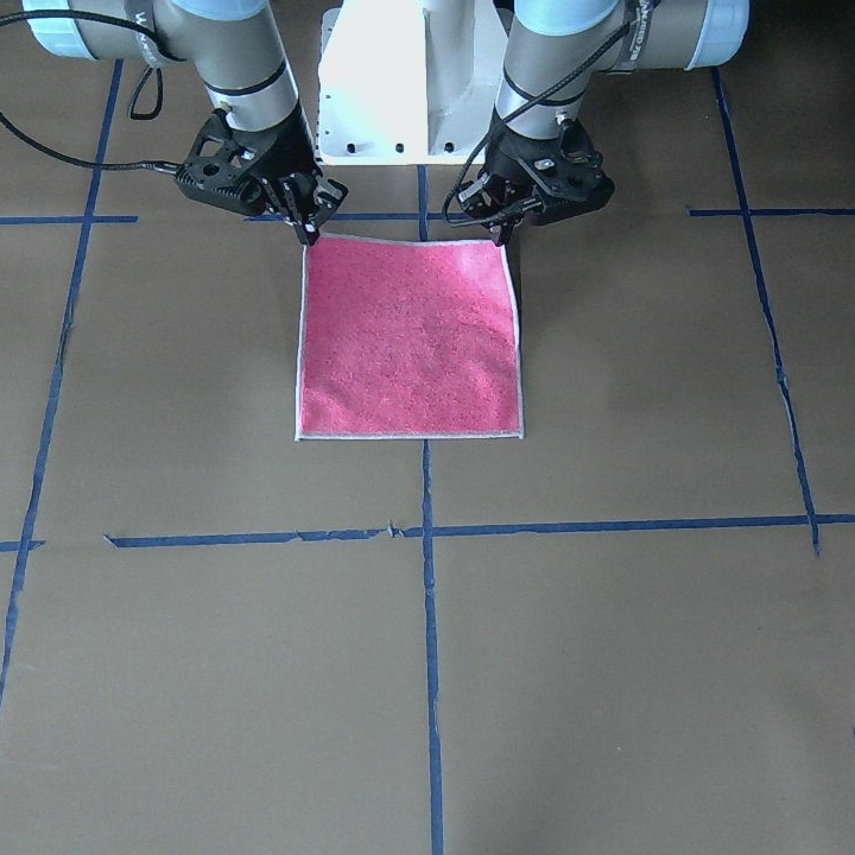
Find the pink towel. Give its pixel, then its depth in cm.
(398, 340), 91.8 cm
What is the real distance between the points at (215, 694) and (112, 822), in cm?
13.1
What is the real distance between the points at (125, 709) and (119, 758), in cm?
4.2
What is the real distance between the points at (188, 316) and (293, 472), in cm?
23.0
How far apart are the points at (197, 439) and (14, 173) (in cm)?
43.7
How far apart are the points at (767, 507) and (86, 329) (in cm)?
76.8
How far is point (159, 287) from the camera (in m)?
0.934
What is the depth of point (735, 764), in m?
0.756
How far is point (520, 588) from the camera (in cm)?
81.2
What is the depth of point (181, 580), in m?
0.806
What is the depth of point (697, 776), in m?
0.750
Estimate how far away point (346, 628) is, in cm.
78.8
